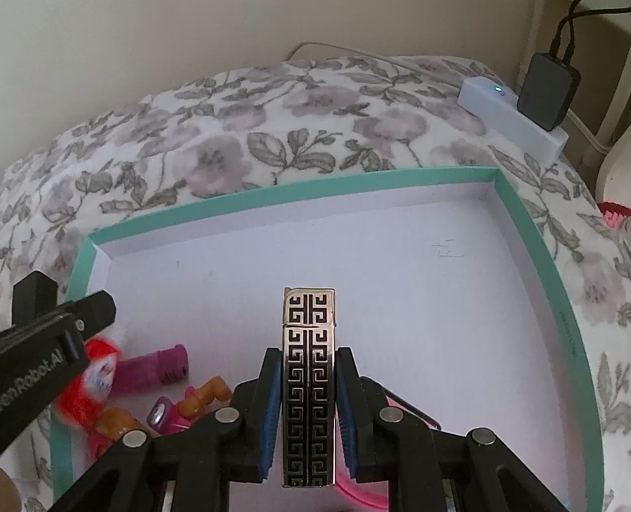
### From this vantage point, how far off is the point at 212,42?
33.9 centimeters

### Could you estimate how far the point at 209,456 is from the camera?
5.7 centimeters

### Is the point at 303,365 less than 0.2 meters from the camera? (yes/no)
Yes

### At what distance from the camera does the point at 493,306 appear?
15.4 centimeters

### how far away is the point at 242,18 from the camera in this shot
31.7 centimeters

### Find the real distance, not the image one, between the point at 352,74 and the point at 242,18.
18.2 centimeters

